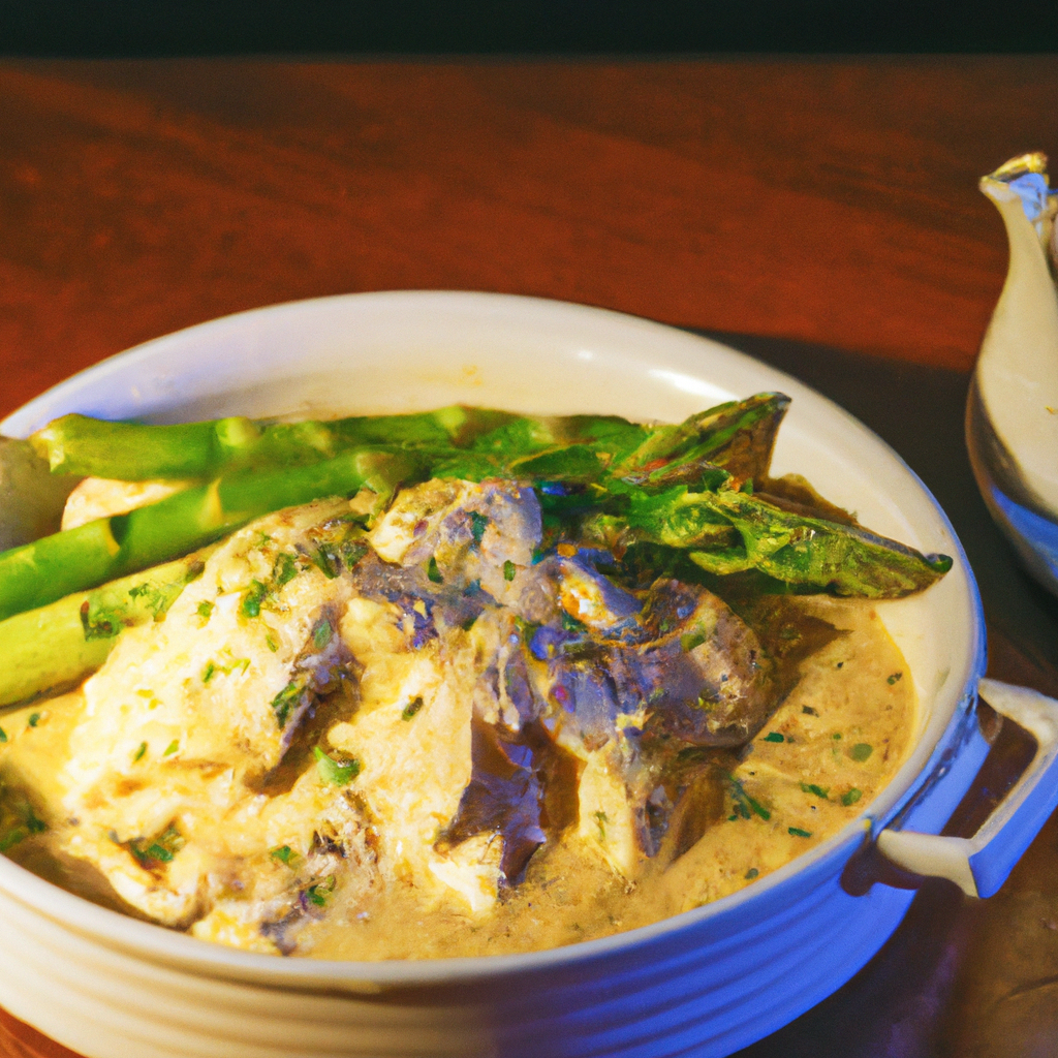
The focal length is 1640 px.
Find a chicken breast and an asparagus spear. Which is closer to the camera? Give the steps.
Chicken breast: at (395, 718), depth ≈ 27.5 cm
Asparagus spear: at (405, 431), depth ≈ 33.9 cm
Compare the depths: 27.5 < 33.9
Answer: chicken breast
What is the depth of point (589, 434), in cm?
33.6
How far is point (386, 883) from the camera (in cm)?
26.7
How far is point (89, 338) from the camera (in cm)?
43.6
